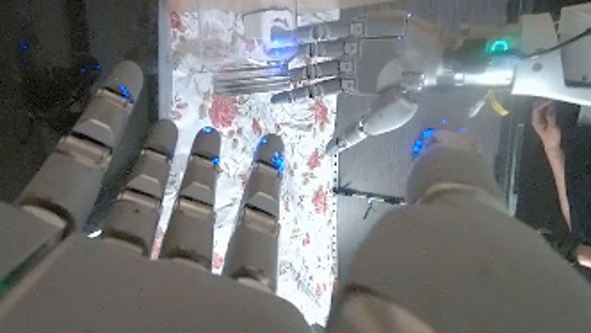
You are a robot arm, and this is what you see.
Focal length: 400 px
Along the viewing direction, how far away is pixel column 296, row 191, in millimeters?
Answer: 1090
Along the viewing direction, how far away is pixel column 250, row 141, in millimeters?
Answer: 899
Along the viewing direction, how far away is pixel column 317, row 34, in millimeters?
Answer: 479
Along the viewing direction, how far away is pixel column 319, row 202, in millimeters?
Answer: 1181
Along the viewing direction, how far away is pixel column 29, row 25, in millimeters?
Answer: 159
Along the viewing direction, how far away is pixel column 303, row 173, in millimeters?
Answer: 1113
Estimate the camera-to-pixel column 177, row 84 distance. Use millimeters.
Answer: 730
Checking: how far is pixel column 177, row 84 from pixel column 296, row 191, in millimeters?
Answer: 472
